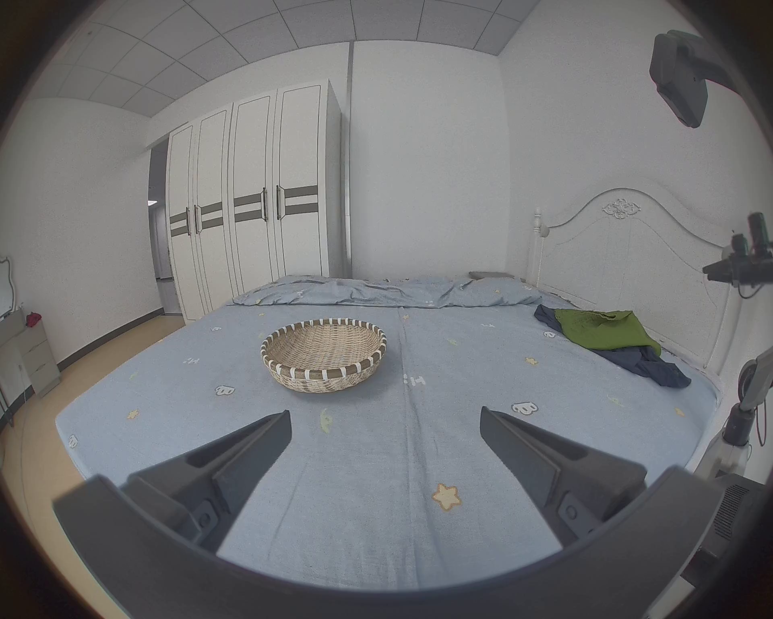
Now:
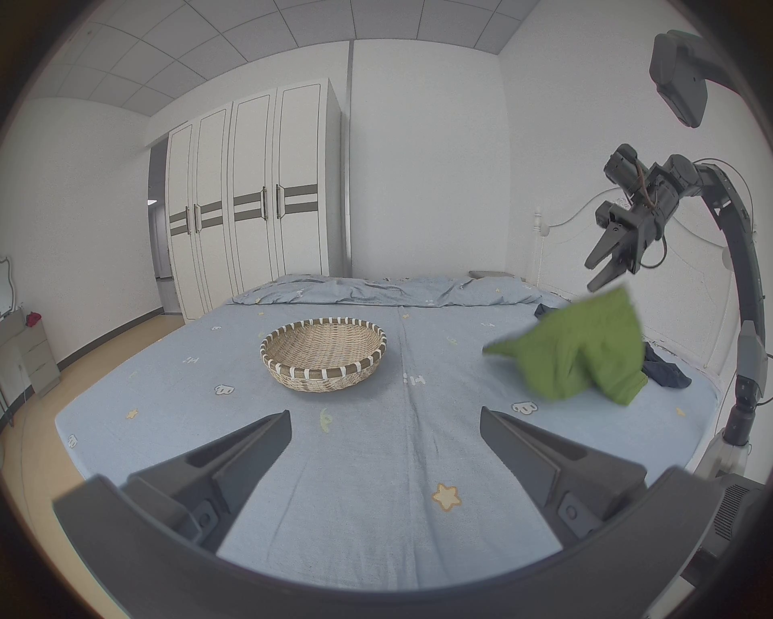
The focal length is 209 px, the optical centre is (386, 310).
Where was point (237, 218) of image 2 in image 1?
[237, 219]
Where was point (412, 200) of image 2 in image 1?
[411, 202]
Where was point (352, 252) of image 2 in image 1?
[352, 253]
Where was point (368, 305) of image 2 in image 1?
[368, 306]
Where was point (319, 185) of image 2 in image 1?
[319, 187]
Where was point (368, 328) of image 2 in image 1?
[368, 329]
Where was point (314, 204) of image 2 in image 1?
[314, 206]
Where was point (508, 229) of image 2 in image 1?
[508, 230]
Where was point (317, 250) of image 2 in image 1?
[317, 251]
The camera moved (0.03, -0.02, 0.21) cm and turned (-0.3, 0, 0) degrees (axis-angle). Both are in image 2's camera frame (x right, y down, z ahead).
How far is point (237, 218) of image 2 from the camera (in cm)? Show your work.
In image 1: (237, 219)
Lens distortion: too large to triangulate
Depth: about 127.0 cm
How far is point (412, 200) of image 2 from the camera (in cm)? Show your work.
In image 1: (411, 202)
Lens distortion: too large to triangulate
Depth: about 174.1 cm
